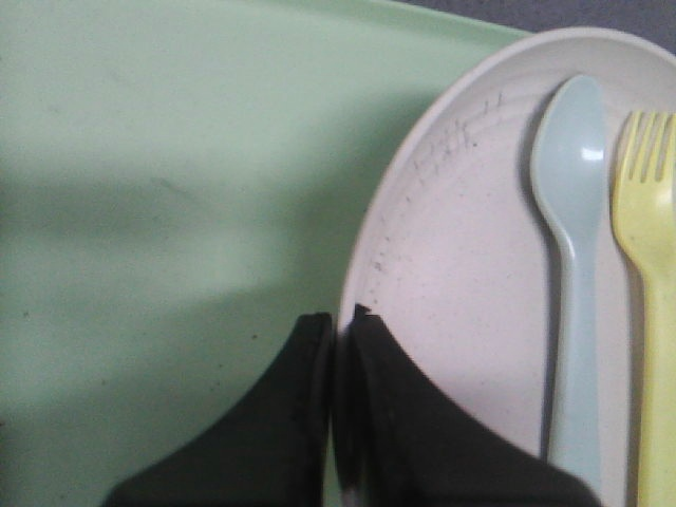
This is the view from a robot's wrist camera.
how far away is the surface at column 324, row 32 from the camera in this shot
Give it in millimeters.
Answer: Its depth is about 213 mm.
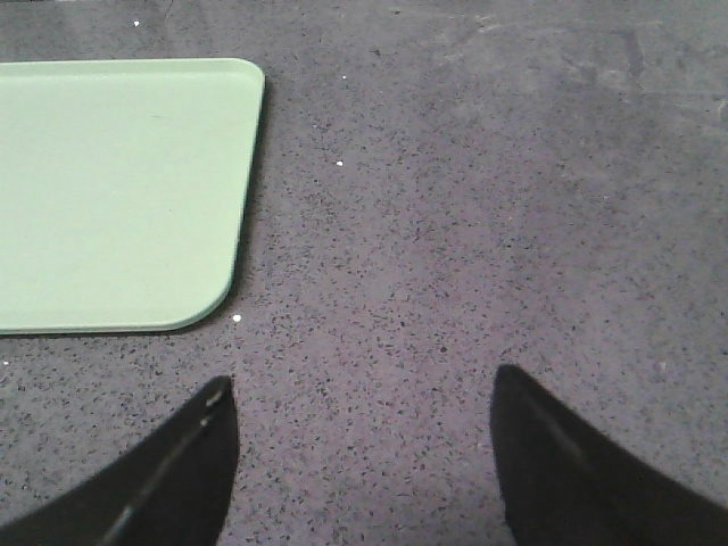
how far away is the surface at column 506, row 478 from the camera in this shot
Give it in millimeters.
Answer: Its depth is about 106 mm.
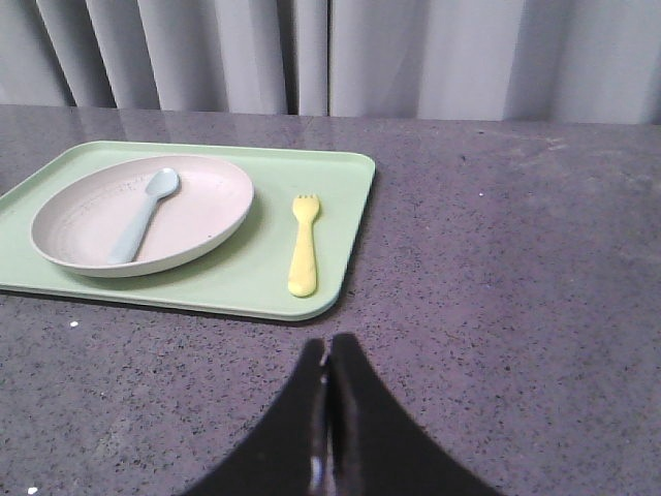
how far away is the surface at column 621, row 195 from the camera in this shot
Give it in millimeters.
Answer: Its depth is about 492 mm.
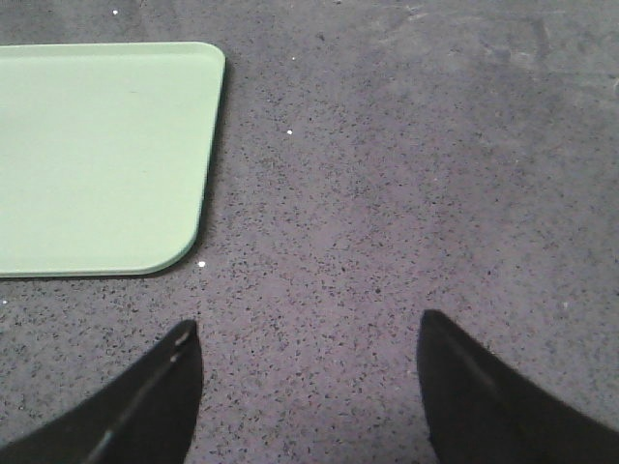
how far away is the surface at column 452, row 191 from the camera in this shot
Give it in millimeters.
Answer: Its depth is about 354 mm.
